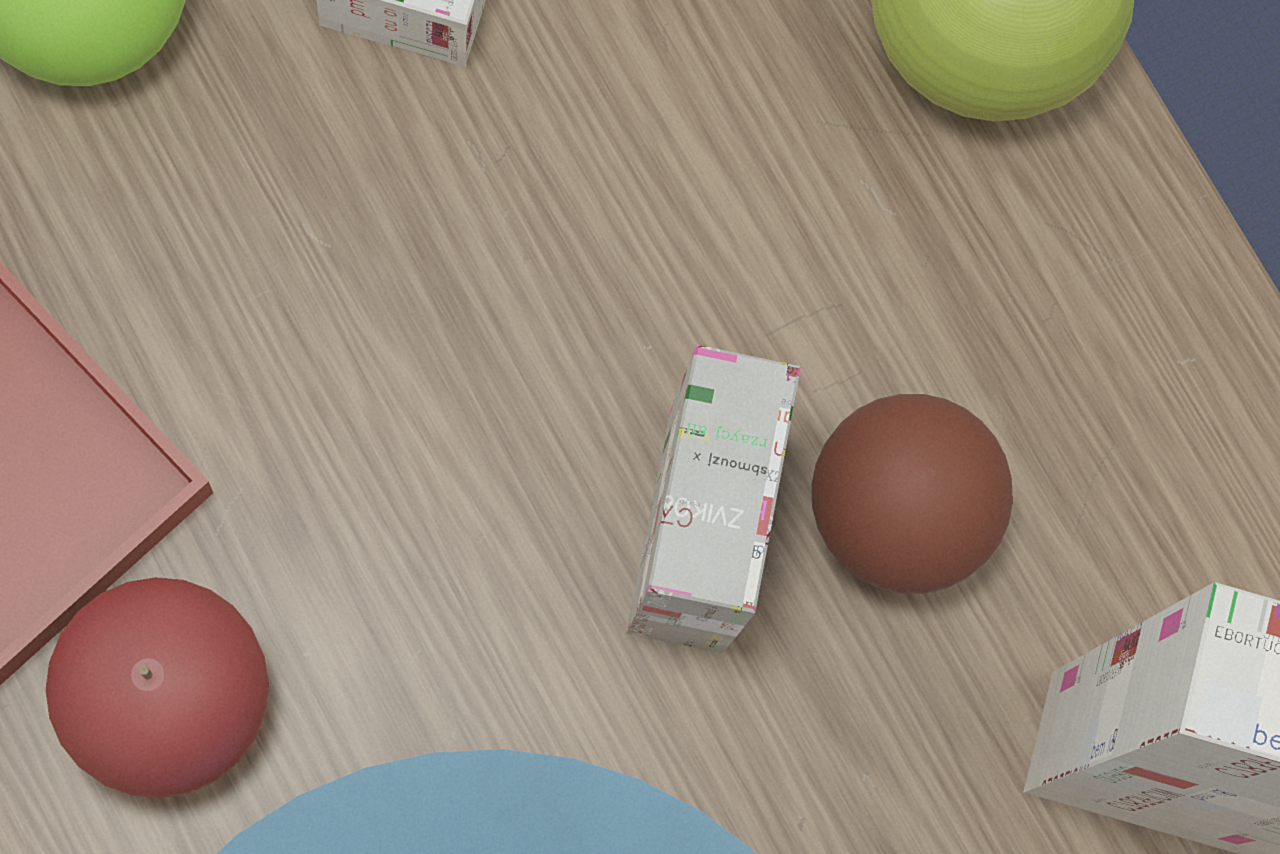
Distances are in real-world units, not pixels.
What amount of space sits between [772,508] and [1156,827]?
15.9 cm

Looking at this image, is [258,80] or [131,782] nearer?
[131,782]

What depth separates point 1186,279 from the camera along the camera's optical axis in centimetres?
80.5

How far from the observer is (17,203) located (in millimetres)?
783

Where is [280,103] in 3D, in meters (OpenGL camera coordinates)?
(-0.107, 0.096, -0.796)

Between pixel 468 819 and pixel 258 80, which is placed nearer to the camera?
pixel 468 819

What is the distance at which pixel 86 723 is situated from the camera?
0.70 m

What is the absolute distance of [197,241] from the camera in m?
0.79

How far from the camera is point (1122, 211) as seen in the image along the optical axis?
0.81 meters

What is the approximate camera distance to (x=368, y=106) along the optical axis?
798 millimetres

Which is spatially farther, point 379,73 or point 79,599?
point 379,73

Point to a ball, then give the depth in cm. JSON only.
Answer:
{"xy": [912, 493], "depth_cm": 72.7}

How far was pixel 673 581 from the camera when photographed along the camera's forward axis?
692mm

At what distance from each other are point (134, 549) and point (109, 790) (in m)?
0.07

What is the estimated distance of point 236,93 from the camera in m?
0.80

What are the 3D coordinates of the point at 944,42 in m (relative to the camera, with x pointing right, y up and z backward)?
(0.086, 0.109, -0.757)

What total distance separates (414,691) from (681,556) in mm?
109

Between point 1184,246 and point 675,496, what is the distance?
20.4cm
